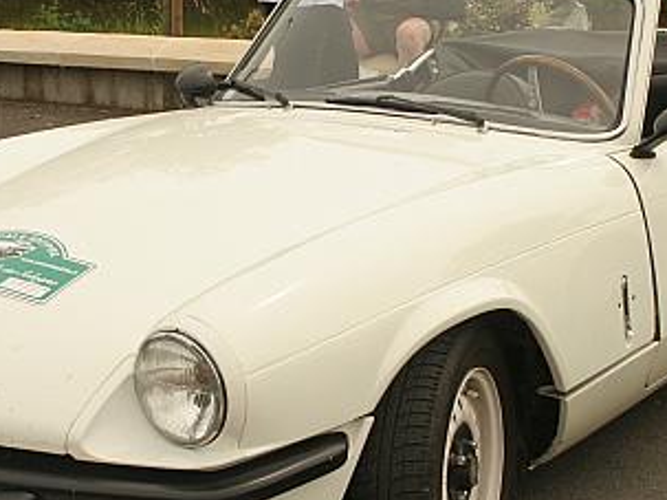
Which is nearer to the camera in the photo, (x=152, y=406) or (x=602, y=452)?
(x=152, y=406)

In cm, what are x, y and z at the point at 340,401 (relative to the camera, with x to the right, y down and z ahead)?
(1, 29, 297)

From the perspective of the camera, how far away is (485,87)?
14.2 ft

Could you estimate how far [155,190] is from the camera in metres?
3.67

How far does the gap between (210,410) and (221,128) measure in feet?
5.16

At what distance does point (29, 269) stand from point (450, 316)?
877 millimetres

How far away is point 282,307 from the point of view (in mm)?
2960

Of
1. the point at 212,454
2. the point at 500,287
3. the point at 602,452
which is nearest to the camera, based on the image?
the point at 212,454

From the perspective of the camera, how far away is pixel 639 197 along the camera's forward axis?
3.94 meters

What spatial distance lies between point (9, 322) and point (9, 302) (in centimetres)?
7

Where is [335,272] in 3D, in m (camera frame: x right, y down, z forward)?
(0.00, 0.04, 3.09)

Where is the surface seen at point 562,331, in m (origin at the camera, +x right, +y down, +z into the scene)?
(0.52, 0.18, 3.55)

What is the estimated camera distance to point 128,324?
3007 mm

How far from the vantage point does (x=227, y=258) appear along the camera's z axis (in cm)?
319

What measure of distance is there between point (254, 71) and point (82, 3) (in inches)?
981

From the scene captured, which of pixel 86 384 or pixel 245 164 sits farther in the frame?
pixel 245 164

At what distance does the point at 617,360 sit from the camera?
149 inches

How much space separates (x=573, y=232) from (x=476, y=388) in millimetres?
492

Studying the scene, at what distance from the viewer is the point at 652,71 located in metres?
4.72

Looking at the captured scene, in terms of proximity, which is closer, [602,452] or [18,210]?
[18,210]

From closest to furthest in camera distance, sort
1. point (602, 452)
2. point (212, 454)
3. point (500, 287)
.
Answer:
point (212, 454) < point (500, 287) < point (602, 452)

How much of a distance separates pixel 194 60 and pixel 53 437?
696cm

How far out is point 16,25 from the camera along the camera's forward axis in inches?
910
